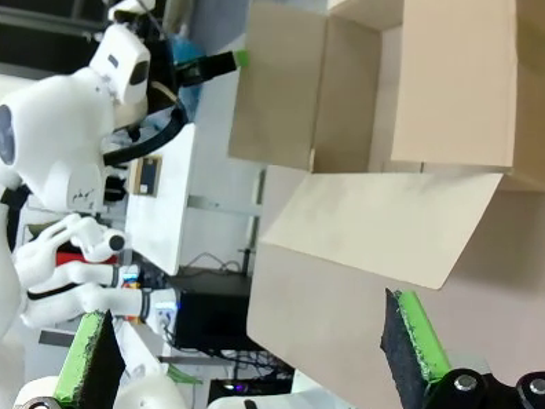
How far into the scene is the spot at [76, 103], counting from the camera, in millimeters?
~525mm
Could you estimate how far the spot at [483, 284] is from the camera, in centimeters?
~53.5cm
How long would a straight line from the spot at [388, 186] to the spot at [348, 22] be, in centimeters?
~31.9cm
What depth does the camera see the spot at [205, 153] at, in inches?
~141.0in
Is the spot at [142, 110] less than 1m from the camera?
yes
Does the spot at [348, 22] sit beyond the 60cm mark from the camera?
yes
